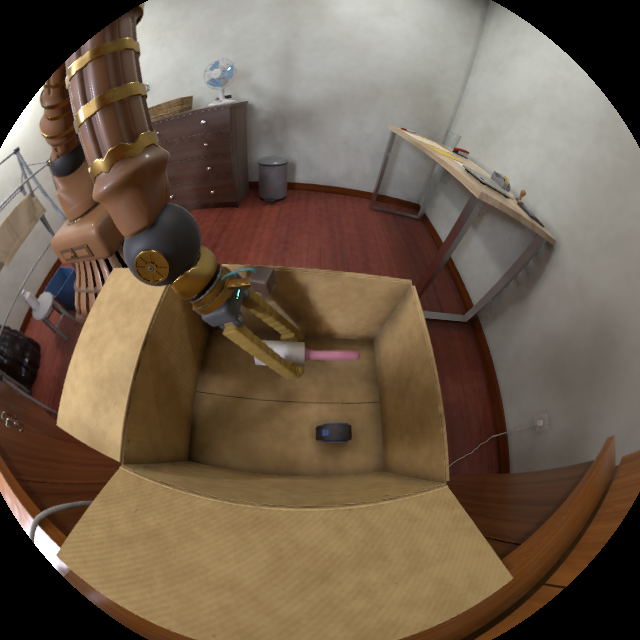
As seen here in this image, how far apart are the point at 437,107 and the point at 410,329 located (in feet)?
6.70

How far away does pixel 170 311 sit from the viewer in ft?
1.07

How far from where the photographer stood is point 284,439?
413mm

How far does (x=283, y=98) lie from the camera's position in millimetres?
1057

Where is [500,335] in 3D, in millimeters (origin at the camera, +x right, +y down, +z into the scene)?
(1039, 89, 959)

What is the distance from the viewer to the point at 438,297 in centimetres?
130.1

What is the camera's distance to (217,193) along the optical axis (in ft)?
4.62

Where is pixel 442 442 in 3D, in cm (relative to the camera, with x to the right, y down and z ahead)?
(16.8, 16.8, 23.5)

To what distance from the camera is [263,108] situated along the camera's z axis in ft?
3.67

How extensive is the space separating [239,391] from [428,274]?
0.87 metres

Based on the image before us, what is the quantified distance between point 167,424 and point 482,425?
135.5 centimetres

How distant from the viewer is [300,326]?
19.89 inches

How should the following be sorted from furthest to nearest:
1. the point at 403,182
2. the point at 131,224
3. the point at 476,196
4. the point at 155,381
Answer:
the point at 403,182 → the point at 476,196 → the point at 155,381 → the point at 131,224

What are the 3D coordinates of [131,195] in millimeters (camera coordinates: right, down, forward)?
(-162, -107, 116)

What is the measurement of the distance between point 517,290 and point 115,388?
152.2 cm

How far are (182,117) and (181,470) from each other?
185.5 centimetres

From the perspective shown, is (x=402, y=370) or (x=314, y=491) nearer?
(x=314, y=491)

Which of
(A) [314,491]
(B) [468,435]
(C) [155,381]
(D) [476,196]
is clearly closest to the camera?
(A) [314,491]

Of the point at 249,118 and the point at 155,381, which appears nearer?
the point at 155,381

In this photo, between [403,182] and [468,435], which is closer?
[468,435]

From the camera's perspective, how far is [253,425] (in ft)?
1.37

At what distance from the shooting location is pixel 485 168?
0.92 meters

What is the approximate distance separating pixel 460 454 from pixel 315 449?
0.89 m
